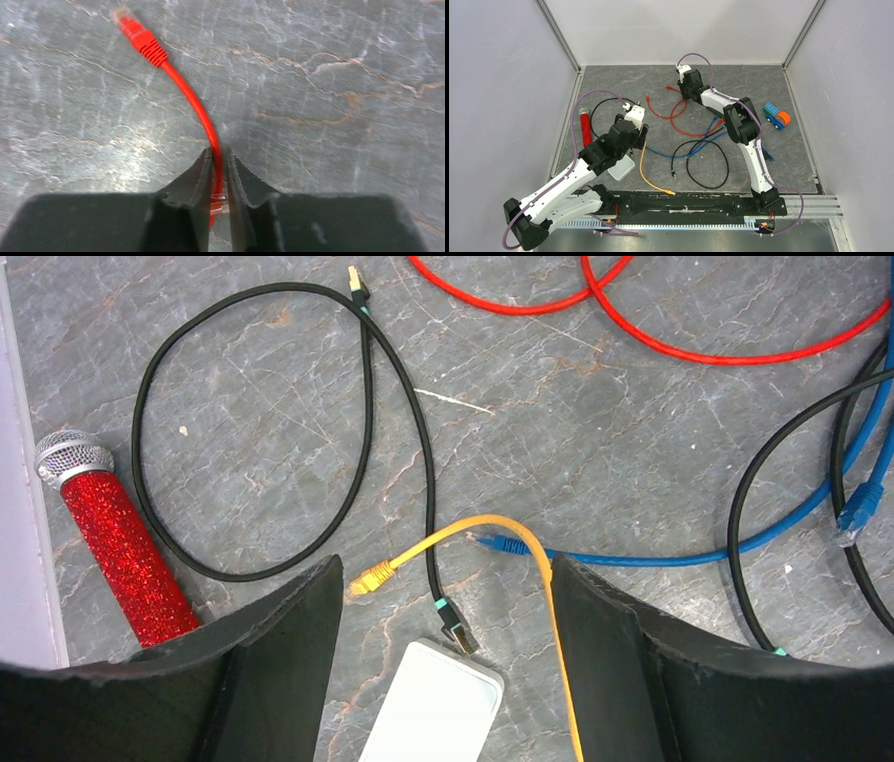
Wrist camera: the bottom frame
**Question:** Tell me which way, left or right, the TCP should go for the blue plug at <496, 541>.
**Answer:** Should be right.

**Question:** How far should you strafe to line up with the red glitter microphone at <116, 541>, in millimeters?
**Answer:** About 252 millimeters left.

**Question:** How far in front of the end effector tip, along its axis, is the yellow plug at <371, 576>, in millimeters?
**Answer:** That'd be 93 millimeters.

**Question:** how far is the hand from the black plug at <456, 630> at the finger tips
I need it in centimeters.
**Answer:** Estimated at 17.4 centimeters.

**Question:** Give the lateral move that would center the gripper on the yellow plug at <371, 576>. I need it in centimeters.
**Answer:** Roughly 5.8 centimeters left.

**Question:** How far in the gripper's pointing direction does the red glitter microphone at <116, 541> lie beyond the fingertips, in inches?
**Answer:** 4.7 inches ahead.

